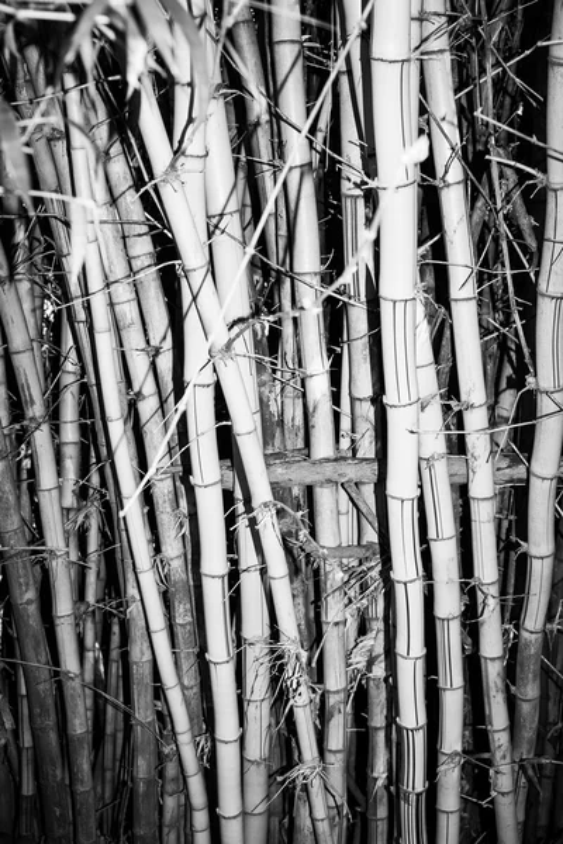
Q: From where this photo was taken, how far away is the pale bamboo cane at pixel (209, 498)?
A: About 342.6 centimetres
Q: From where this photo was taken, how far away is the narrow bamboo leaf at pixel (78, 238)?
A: About 240.4 centimetres
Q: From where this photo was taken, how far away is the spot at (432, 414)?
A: About 344.2 centimetres
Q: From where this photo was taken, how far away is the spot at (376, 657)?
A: About 376.6 centimetres
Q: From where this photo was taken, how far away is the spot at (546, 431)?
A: About 347.9 centimetres
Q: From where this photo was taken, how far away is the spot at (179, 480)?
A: About 372.0 centimetres
